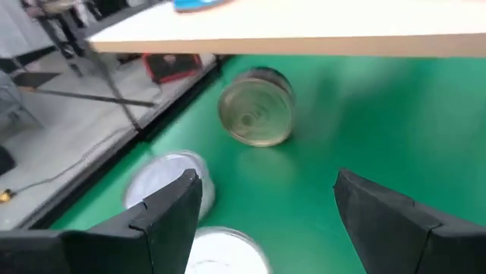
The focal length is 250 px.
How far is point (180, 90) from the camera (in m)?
0.430
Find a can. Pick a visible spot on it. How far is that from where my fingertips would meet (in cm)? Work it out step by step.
Where the fingertips would meet: at (268, 182), depth: about 11.0 cm
Can: at (255, 107), depth: about 27.7 cm
Forward = object depth - fingertip depth = 27.7 - 11.0 = 16.7 cm
Right of the fingertips: about 0.1 cm
Down from the fingertips: about -5.4 cm
Straight-line distance = sqrt(forward^2 + right^2 + down^2) = sqrt(16.7^2 + 0.1^2 + (-5.4)^2) = 17.6 cm
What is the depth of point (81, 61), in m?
3.204
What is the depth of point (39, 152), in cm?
201.9
